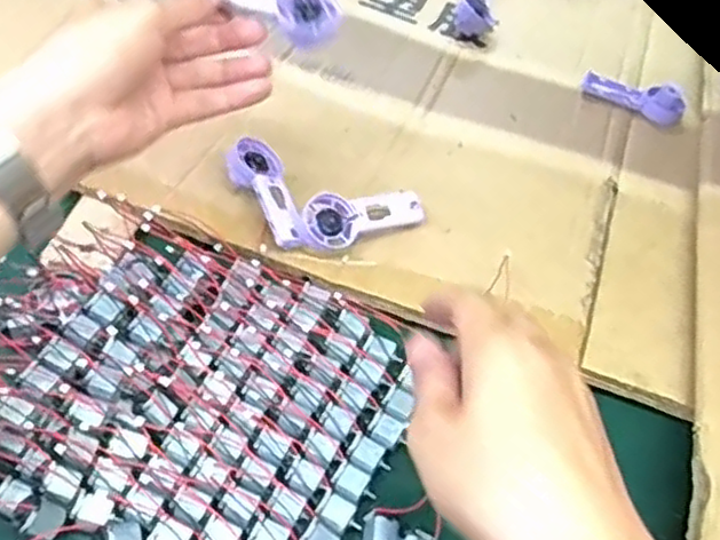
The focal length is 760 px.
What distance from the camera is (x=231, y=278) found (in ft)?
1.65

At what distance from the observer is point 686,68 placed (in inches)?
29.26

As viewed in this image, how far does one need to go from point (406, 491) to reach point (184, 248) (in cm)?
21.0

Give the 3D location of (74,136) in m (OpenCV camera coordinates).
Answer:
(-0.138, -0.065, 0.369)

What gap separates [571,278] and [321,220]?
183 millimetres

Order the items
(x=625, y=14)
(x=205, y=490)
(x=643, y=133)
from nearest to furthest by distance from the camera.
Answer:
(x=205, y=490), (x=643, y=133), (x=625, y=14)

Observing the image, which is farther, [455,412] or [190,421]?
[190,421]

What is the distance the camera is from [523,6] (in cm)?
80.1

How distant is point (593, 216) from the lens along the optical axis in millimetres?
592

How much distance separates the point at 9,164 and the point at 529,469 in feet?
0.91

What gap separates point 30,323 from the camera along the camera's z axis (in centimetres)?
48.0

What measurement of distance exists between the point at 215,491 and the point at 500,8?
0.58 metres

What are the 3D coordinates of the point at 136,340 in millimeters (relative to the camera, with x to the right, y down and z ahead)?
(-134, 42, 458)

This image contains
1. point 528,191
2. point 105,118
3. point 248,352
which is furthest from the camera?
point 528,191

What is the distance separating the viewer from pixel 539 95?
2.291 feet

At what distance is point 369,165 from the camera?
599mm

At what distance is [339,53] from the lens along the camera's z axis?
71.2 centimetres

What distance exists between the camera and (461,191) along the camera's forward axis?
0.60m

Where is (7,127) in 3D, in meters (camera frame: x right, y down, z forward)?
(-0.161, -0.065, 0.350)

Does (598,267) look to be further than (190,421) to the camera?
Yes

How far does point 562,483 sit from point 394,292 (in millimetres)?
262

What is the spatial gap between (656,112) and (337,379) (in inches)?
15.89

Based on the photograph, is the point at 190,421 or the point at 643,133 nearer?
the point at 190,421
